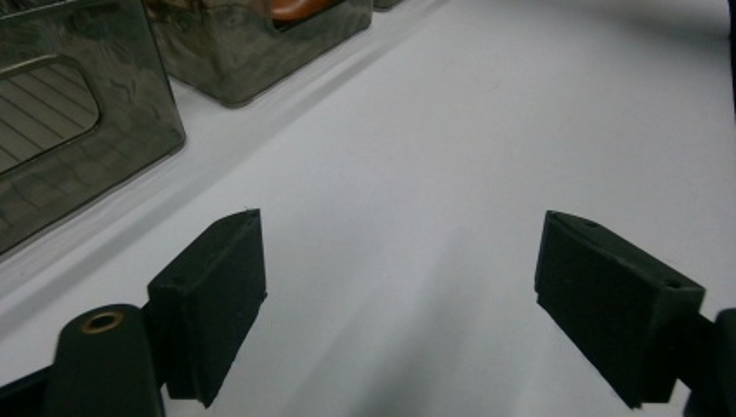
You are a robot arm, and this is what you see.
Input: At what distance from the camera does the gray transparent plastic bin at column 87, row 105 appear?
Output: 201 millimetres.
